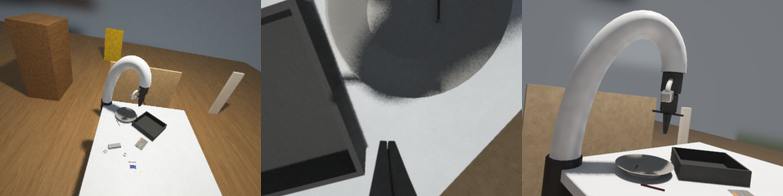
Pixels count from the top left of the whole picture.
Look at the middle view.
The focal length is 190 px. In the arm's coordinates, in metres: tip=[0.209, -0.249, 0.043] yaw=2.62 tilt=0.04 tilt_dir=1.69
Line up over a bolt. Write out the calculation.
Bolt: at (438, 12)
Where the gripper would land: (381, 95)
Offset right in the picture: about 0.050 m
Offset up in the picture: about 0.085 m
Picture right, in the arm's axes = (cos(yaw), sin(yaw)) = (cos(2.62), sin(2.62)) = (-0.867, 0.498)
Picture up, in the arm's axes = (-sin(yaw), cos(yaw)) = (-0.498, -0.867)
Move = offset right * picture right + offset up * picture up = 0.050 * (-0.867, 0.498) + 0.085 * (-0.498, -0.867) = (-0.086, -0.049) m
Goal = tip + move = (0.209, -0.249) + (-0.086, -0.049) = (0.123, -0.298) m
Distance to move = sqrt((-0.086)^2 + (-0.049)^2) = 0.099 m
Lined up to begin with (within 0.02 m)? 0.099 >= 0.02, so no
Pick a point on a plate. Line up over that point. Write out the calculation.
Plate: at (403, 7)
Where the gripper would land: (381, 95)
Offset right in the picture: about 0.018 m
Offset up in the picture: about 0.090 m
Picture right, in the arm's axes = (cos(yaw), sin(yaw)) = (cos(2.62), sin(2.62)) = (-0.867, 0.498)
Picture up, in the arm's axes = (-sin(yaw), cos(yaw)) = (-0.498, -0.867)
Move = offset right * picture right + offset up * picture up = 0.018 * (-0.867, 0.498) + 0.090 * (-0.498, -0.867) = (-0.060, -0.069) m
Goal = tip + move = (0.209, -0.249) + (-0.060, -0.069) = (0.149, -0.318) m
Distance to move = sqrt((-0.060)^2 + (-0.069)^2) = 0.091 m
Lined up to begin with (within 0.02 m)? 0.091 >= 0.02, so no
